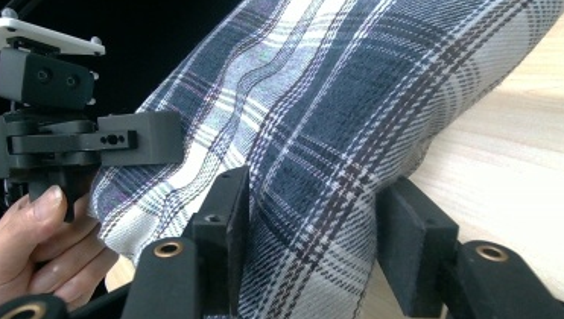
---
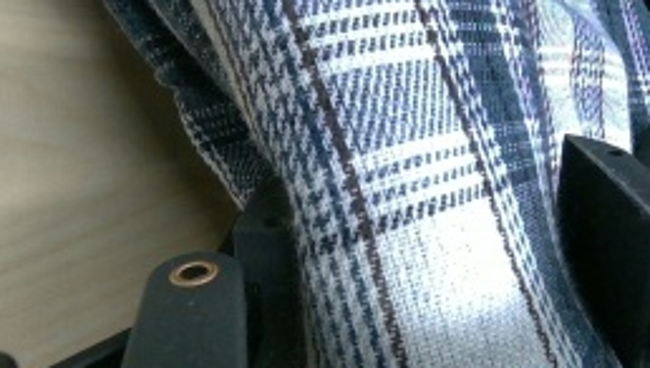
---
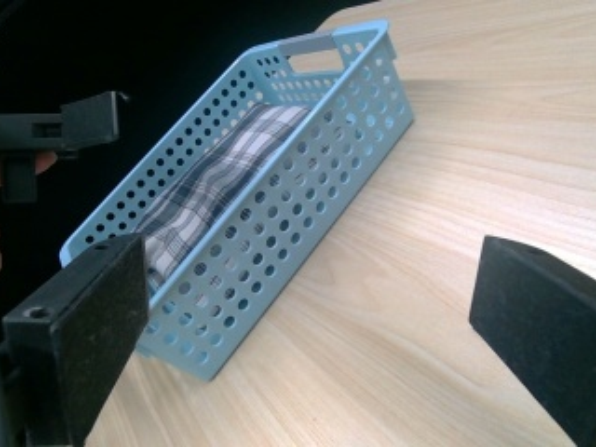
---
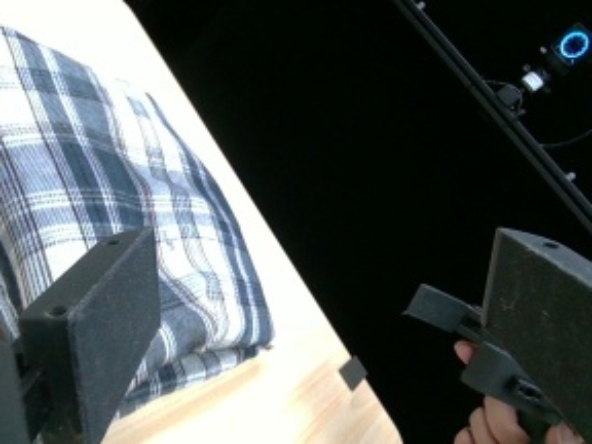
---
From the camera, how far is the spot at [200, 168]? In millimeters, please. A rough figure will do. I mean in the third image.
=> About 375 mm
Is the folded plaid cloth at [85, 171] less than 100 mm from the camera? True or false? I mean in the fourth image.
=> False
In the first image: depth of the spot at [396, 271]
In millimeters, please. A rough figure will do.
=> About 80 mm
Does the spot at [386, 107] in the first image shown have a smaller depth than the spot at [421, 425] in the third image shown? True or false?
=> True
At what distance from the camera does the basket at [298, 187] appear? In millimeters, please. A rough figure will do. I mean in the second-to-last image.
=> About 282 mm
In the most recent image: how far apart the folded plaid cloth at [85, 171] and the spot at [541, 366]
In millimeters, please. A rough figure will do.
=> About 197 mm
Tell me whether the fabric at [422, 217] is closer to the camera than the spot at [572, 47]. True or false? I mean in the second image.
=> True
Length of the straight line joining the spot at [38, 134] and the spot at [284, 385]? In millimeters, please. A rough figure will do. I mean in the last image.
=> About 224 mm
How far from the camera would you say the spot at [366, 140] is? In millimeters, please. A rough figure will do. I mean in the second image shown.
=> About 63 mm
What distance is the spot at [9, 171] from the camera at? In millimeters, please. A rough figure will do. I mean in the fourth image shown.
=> About 188 mm
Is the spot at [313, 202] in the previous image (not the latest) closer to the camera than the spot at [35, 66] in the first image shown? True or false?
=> False
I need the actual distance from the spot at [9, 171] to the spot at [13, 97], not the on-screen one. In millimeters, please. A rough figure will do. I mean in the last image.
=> About 47 mm
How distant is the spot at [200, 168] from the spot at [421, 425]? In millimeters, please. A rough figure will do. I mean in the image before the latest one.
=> About 277 mm
